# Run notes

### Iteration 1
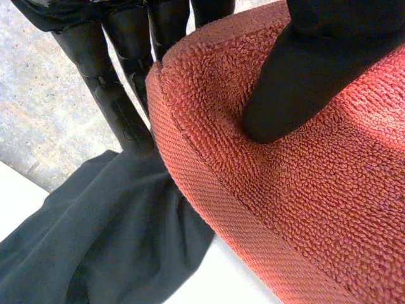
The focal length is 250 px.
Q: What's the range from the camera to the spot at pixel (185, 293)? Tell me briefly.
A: Estimated at 17.7 centimeters.
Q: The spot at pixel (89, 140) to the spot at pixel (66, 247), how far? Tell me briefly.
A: Roughly 41.8 centimeters.
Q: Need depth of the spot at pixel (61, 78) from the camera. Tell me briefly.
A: Around 47.8 centimeters.
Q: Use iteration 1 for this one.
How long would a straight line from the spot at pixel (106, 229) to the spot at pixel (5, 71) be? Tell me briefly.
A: approx 45.9 centimeters

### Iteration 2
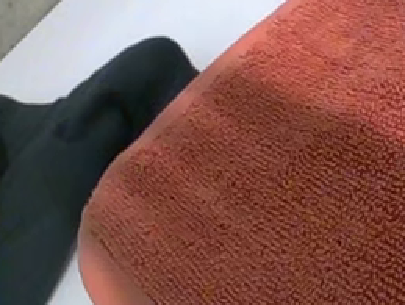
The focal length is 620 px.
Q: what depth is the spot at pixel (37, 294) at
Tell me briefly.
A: It's roughly 25.5 centimeters from the lens.
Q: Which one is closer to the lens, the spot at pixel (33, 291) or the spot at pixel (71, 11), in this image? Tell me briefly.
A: Closer: the spot at pixel (33, 291)

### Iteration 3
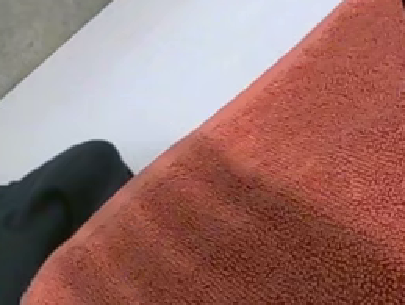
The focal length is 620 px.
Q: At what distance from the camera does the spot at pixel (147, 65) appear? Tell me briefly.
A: I'd estimate 44.7 centimeters.
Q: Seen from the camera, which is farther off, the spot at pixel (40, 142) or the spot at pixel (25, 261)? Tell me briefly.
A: The spot at pixel (40, 142) is more distant.
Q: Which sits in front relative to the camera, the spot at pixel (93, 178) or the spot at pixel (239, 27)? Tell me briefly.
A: The spot at pixel (93, 178).
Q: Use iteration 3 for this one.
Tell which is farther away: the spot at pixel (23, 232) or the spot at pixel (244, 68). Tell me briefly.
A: The spot at pixel (244, 68), by depth.

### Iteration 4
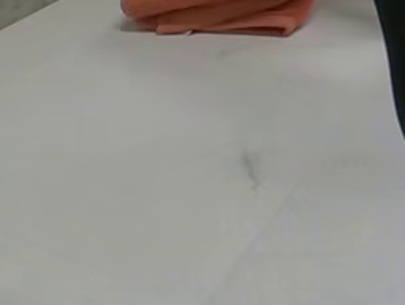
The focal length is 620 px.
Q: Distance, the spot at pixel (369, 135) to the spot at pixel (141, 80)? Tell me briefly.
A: roughly 23.0 centimeters
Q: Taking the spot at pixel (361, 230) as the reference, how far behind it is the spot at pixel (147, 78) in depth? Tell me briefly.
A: by 22.7 centimeters
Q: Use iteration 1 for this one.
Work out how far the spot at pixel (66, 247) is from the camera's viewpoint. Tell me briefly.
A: I'd estimate 15.1 centimeters.
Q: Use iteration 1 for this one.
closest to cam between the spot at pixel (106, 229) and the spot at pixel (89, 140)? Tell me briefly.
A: The spot at pixel (106, 229), by the look of it.
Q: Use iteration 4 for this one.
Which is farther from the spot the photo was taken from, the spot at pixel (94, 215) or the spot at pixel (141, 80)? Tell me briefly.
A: The spot at pixel (141, 80) is further.
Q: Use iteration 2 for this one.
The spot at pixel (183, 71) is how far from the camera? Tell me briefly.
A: It's roughly 27.0 centimeters from the lens.
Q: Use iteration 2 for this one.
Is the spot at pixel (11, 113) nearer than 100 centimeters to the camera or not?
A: yes
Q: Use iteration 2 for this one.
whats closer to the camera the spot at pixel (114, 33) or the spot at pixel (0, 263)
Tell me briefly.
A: Closer: the spot at pixel (0, 263)
